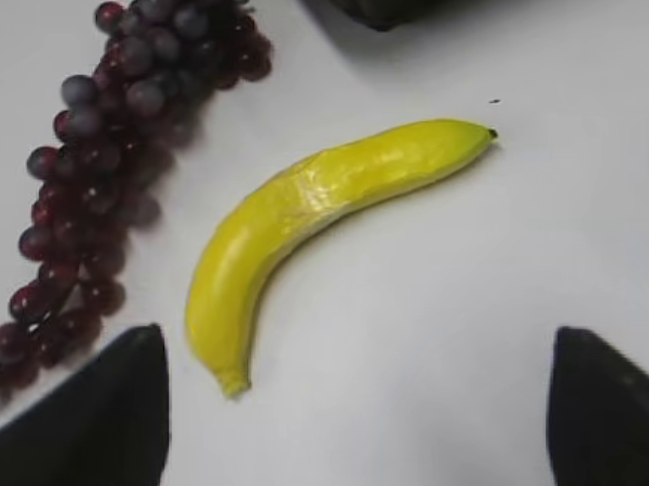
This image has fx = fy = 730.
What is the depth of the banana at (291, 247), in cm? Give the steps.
True size ≈ 15.4 cm
Edges: (192, 348), (416, 122)
Apparent size = √((416 - 192)² + (348 - 122)²) = 318 px
Distance = focal length · true size / apparent size = 730 · 15.4 / 318 = 35.4 cm
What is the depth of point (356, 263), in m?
0.376
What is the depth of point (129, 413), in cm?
10.0
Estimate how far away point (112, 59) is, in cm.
37.4
